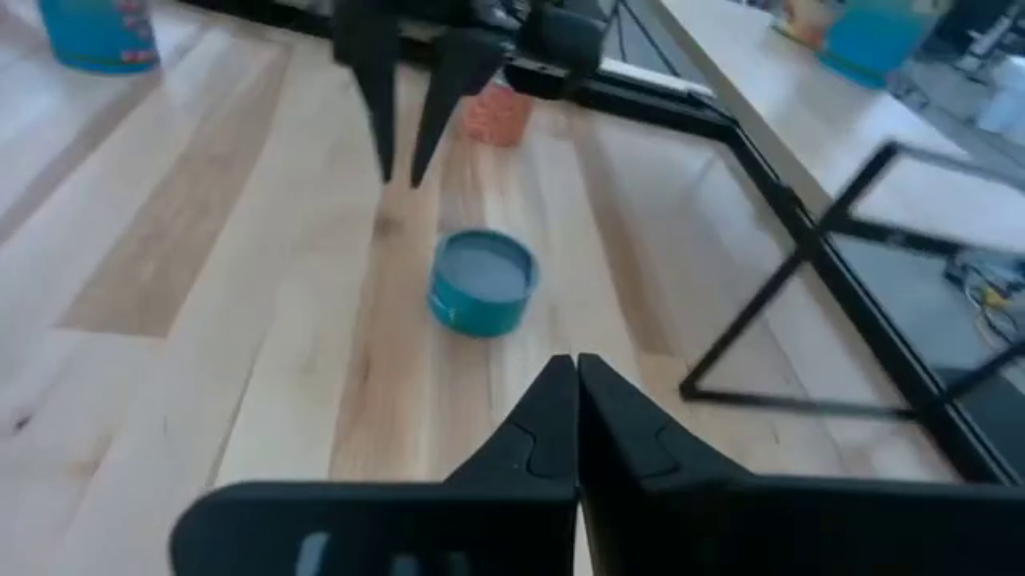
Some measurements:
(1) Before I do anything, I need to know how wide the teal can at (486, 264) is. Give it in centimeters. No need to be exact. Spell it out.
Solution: Six centimetres
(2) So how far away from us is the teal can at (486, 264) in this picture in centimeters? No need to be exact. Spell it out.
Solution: Thirty-three centimetres
